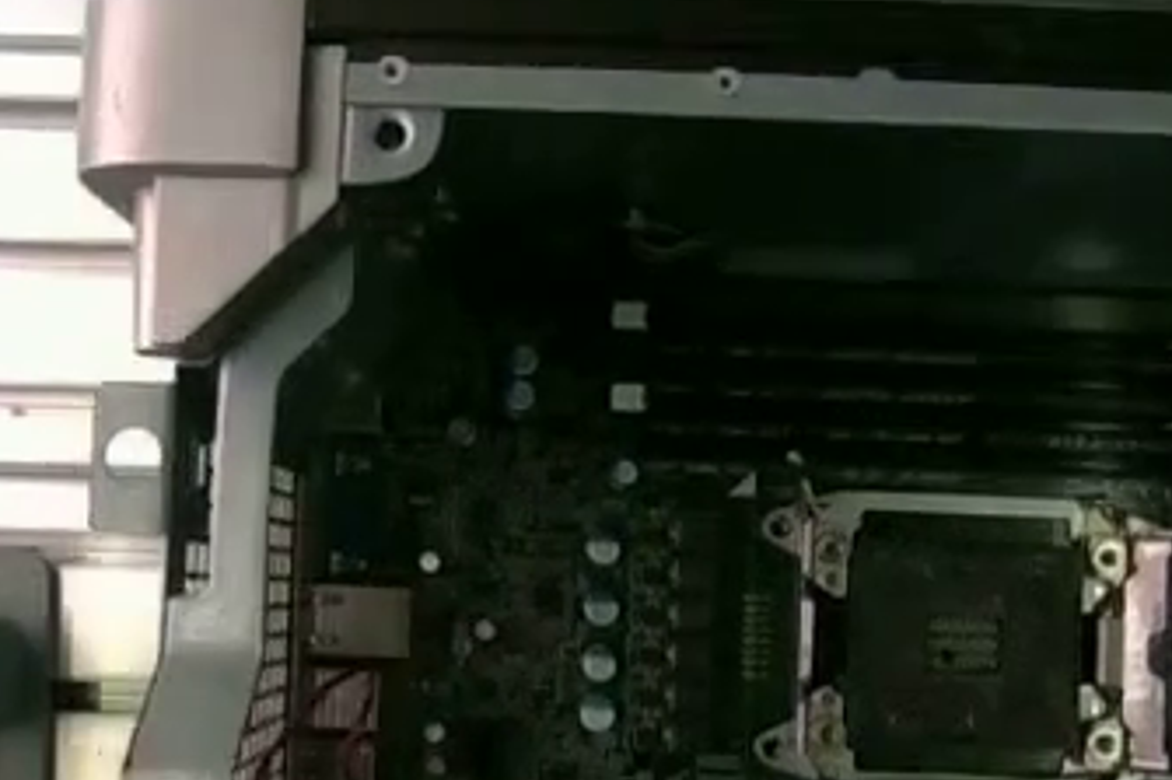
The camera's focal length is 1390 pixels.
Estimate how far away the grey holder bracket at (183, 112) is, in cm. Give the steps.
Physical span ≈ 4.9 cm
Edge pixels: (92, 11), (297, 240)
Span in pixels = sqrt((297 - 92)^2 + (240 - 11)^2) = 307 px
Distance = focal length * physical span / span in pixels = 1390 * 4.9 / 307 = 22.2 cm
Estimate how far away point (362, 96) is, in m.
0.209
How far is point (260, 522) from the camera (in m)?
0.221
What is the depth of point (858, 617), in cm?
35.1
